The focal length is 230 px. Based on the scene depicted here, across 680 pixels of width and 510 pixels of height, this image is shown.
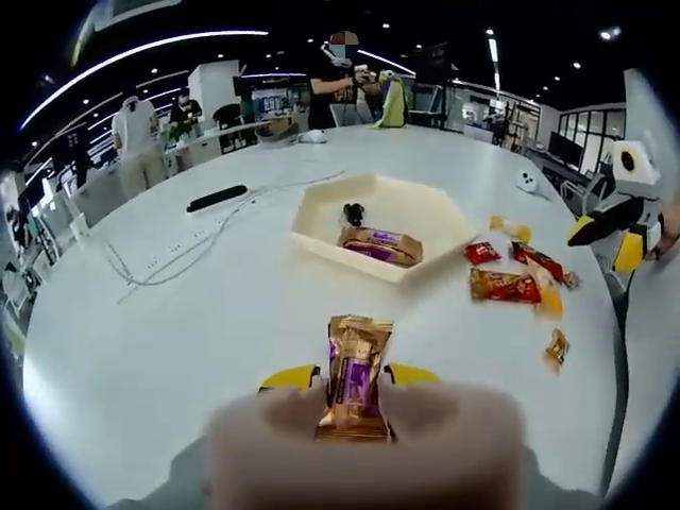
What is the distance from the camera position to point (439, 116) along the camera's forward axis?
1.53 metres

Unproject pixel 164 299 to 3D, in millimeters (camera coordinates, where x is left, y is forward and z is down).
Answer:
(192, 175, 39)

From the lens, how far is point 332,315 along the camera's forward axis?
0.563 feet

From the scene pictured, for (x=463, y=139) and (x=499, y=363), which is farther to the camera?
(x=463, y=139)

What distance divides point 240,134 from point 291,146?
321.2cm

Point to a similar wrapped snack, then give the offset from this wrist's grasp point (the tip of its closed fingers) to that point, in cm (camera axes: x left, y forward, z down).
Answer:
[379,245], offset (-3.2, 8.2, -6.5)

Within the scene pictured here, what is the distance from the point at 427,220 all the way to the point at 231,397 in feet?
0.93

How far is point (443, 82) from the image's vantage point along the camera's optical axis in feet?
3.93

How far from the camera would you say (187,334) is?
148mm

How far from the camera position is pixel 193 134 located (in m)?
2.04

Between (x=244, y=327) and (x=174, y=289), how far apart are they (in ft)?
0.35

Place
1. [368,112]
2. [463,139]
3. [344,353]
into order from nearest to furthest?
[344,353]
[463,139]
[368,112]

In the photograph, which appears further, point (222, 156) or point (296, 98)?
point (296, 98)

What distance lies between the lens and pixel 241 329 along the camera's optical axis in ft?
0.52

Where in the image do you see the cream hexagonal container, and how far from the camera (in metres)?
(315, 213), 0.275 metres

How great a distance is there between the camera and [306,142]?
0.75 metres

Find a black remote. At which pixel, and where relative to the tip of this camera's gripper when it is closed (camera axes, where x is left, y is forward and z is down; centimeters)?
[216,198], offset (22.7, 20.9, -16.2)

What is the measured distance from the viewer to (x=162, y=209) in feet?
1.16

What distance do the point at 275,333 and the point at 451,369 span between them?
131 mm

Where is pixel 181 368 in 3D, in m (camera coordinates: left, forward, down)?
(0.129, 0.124, 0.082)
